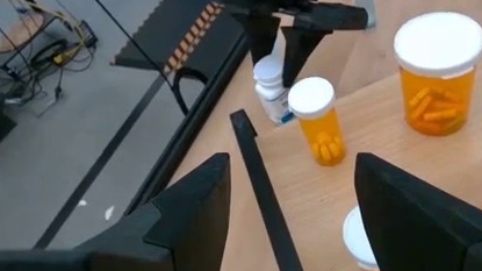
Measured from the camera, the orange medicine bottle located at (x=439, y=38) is 0.200 metres away.
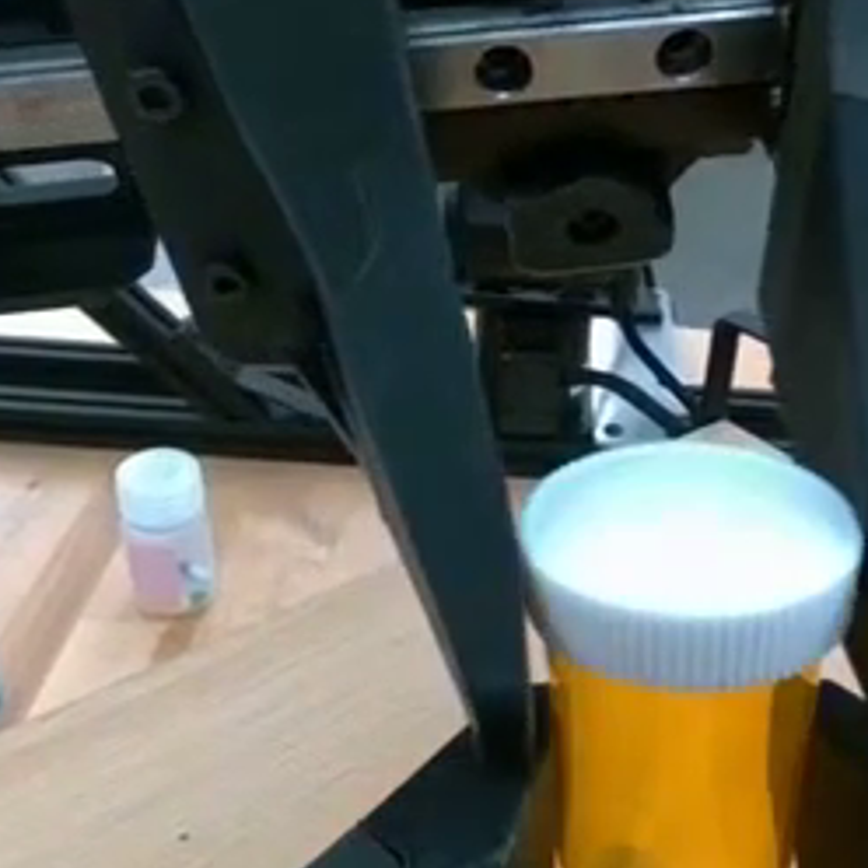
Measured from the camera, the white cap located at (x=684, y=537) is 0.086 metres away.
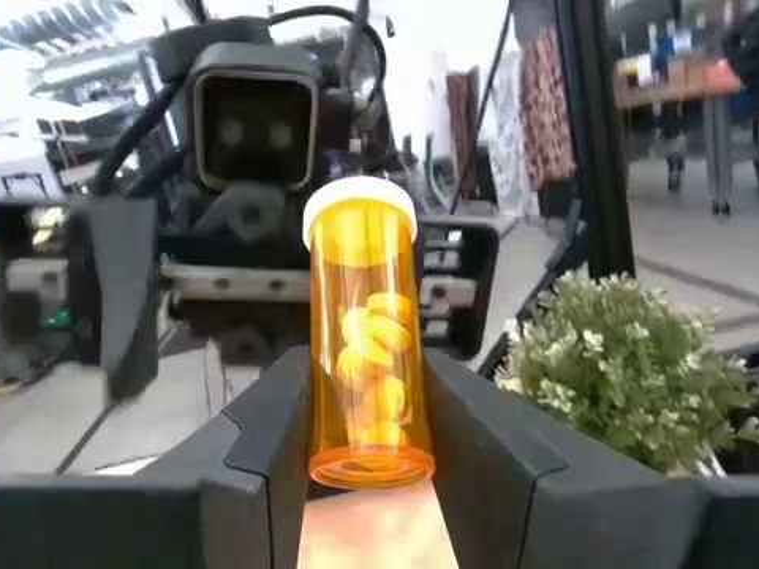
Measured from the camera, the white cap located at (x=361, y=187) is 0.112 metres away.
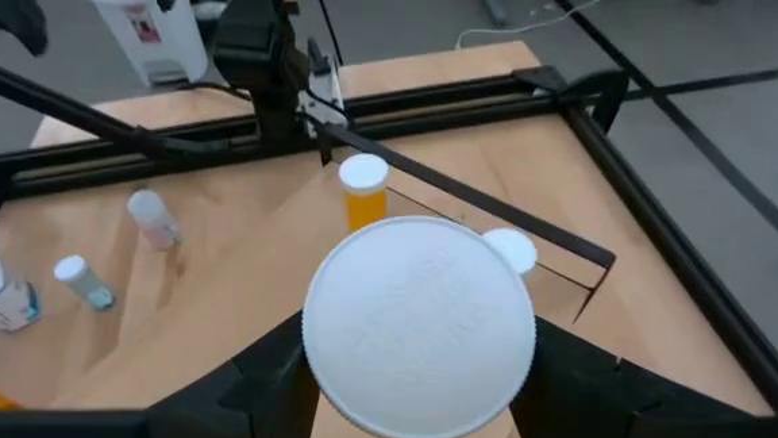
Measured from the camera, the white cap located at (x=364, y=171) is 0.231 metres away.
